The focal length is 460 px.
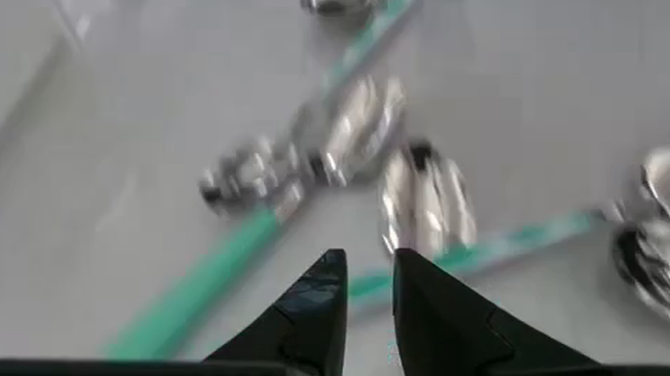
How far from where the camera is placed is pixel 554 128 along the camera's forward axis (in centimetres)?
21.2

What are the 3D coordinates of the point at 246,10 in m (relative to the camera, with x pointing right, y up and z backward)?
(-0.056, 0.113, -0.289)

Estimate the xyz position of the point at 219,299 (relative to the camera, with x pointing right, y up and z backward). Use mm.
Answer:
(-49, -48, -193)

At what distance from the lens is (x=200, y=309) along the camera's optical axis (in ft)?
0.610

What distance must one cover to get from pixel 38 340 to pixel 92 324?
0.025 m

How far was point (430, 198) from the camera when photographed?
0.597ft

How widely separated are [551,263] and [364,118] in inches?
3.86

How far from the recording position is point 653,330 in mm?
164

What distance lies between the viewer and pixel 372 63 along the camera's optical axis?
250mm

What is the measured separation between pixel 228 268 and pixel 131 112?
0.126 meters

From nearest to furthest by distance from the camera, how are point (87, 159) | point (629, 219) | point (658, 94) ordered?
point (629, 219)
point (658, 94)
point (87, 159)

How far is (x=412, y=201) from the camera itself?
0.184m

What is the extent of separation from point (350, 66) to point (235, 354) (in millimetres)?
211

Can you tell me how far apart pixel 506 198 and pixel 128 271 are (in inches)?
6.80

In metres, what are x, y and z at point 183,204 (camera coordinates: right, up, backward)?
(-0.074, -0.008, -0.221)

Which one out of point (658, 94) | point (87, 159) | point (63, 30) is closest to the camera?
point (658, 94)

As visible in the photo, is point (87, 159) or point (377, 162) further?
point (87, 159)

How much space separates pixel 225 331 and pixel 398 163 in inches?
3.94

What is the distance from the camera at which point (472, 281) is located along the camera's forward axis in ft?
0.598

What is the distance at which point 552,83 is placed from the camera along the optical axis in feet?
0.740

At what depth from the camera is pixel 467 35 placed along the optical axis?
0.250 meters

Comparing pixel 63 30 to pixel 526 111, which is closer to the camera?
pixel 526 111

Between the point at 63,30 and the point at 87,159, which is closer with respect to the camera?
the point at 87,159
